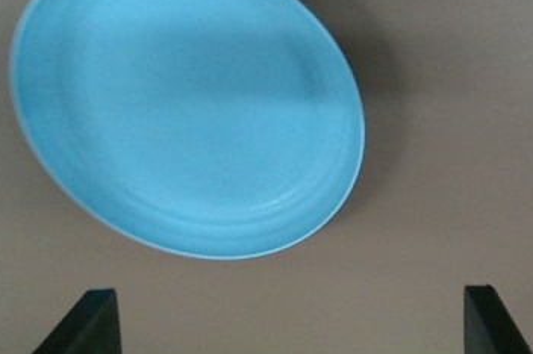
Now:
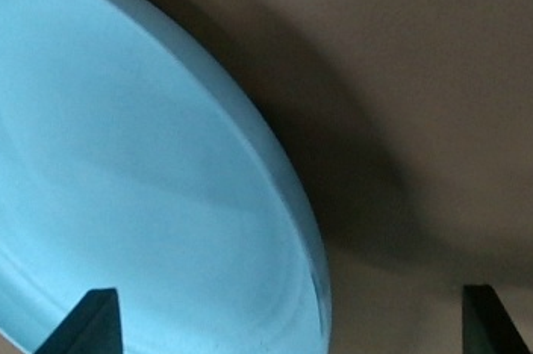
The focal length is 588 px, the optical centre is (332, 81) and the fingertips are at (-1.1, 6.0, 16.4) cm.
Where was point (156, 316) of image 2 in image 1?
[222, 190]
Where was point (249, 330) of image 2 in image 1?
[289, 177]
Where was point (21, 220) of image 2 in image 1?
[121, 147]
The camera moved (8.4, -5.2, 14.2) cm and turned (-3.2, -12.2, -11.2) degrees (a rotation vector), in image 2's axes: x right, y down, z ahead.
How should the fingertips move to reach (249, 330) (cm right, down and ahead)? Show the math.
Match in image 1: (289, 177)
Lens distortion: small
Without the rotation = (289, 177) rotated by (3.2, 12.2, 11.2) degrees = (399, 146)
Shift in y = 146 - 330 = -184 px
Pixels from centre = 146 - 81 = 65 px
Depth = (focal length * move down - pixels from centre * move ahead) / shift = (588 * (-5.2) - 65 * 14.2) / (-184) = (-3057.6 - 923) / (-184) = -3980.6 / (-184) = 21.6 cm
Right of the camera = (x - centre x) * depth / focal length = (249 - 332) * 21.6 / 588 = -3.0 cm
Down from the camera = (y - centre y) * depth / focal length = (330 - 81) * 21.6 / 588 = 9.1 cm
From the fingertips = (right, down, depth) - fingertips = (-3.0, 9.1, 21.6) - (-1.1, 6.0, 16.4) = (-1.9, 3.1, 5.2) cm
Would closing now pinch that exact spot? no
